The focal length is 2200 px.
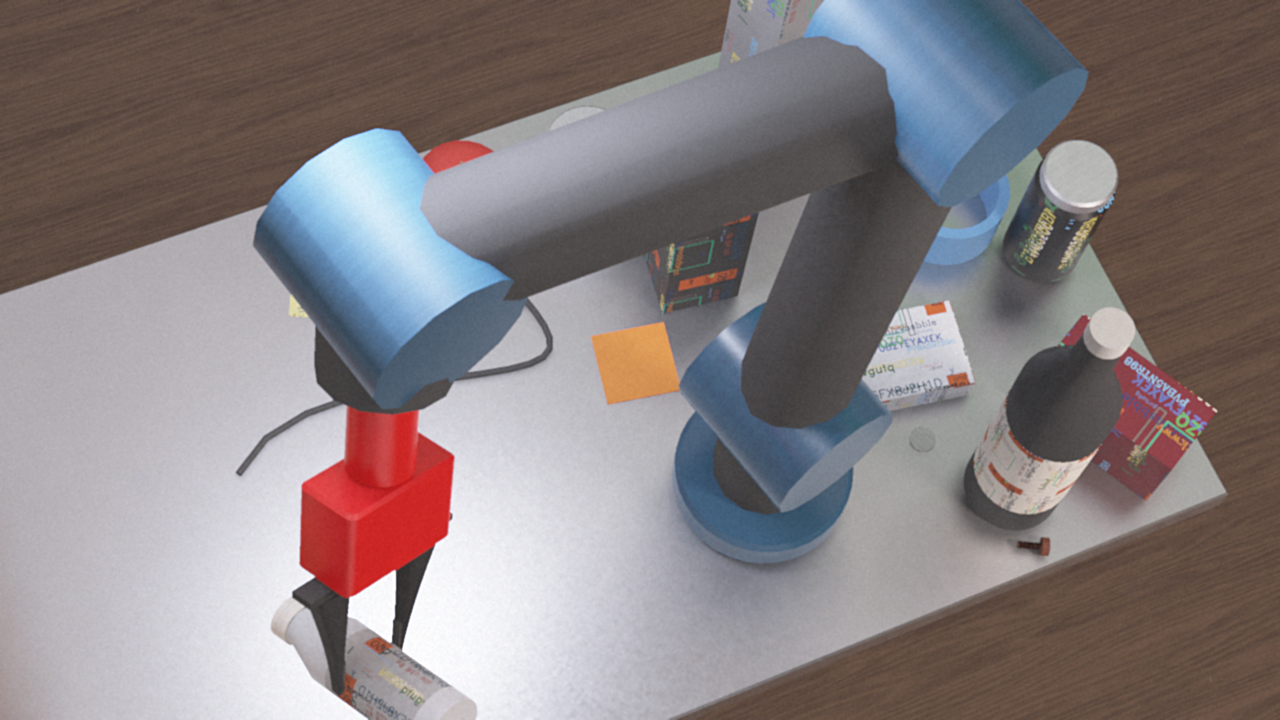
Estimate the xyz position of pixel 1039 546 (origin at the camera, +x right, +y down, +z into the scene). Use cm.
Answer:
(30.8, 14.4, 169.2)

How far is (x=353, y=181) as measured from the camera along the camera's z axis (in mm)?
1173

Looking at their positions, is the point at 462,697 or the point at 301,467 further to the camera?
the point at 301,467

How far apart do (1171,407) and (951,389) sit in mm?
169

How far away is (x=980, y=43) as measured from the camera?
1131 mm

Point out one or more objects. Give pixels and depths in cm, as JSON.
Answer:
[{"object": "coin", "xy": [922, 439], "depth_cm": 172.9}, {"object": "bottle", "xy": [1049, 426], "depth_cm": 153.0}]

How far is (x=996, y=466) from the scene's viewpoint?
5.343ft

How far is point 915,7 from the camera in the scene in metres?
1.14

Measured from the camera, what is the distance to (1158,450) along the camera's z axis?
1663mm

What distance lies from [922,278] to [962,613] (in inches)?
25.00

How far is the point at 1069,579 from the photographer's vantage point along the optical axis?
2.34 meters

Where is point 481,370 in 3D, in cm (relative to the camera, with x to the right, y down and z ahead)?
(-12.4, 0.8, 172.4)

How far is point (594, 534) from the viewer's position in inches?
66.23

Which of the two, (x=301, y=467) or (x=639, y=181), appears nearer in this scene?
(x=639, y=181)

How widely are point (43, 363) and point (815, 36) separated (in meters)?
0.79

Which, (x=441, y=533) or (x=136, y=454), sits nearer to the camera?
(x=441, y=533)

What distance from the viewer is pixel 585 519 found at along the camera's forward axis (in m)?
1.69

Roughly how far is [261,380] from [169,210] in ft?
2.57
